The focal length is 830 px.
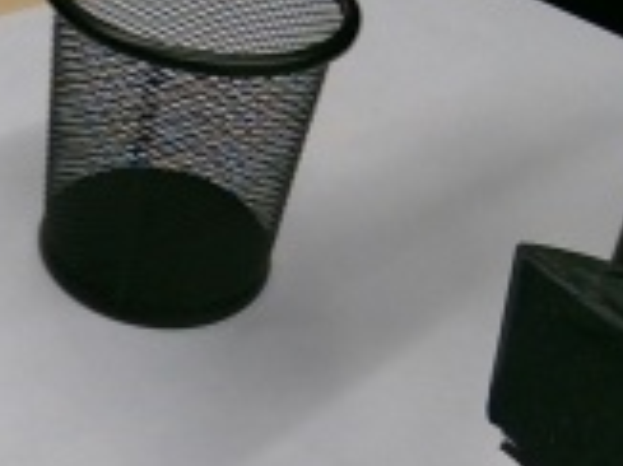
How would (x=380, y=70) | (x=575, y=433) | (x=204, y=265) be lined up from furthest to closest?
(x=380, y=70), (x=204, y=265), (x=575, y=433)

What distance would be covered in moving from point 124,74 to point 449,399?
146 mm

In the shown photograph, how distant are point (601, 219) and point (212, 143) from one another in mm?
215

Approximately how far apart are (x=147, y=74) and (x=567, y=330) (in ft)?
0.469

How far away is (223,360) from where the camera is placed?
0.863ft

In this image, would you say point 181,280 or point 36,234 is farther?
point 36,234

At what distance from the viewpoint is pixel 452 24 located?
51.3 centimetres

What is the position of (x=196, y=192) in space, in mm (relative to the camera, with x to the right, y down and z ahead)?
(-33, -12, 239)

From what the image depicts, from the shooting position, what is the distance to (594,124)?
0.453m

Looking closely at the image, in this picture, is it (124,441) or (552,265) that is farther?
(124,441)

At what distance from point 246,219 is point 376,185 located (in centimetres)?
12.0

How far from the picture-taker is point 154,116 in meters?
0.221

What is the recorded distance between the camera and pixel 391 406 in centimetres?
26.8

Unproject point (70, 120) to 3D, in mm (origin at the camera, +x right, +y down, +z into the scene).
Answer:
(-69, -33, 235)

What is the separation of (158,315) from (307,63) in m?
0.096

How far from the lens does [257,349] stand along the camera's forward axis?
271mm

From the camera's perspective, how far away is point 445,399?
0.276 meters

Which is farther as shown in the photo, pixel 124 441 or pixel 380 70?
pixel 380 70

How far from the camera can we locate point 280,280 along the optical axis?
30.1 centimetres

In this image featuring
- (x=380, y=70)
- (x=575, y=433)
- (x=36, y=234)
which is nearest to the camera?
(x=575, y=433)

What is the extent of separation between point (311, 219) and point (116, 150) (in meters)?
0.119

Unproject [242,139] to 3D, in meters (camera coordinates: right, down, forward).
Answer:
(-0.019, -0.026, 0.231)

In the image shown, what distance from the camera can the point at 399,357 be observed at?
0.286 m
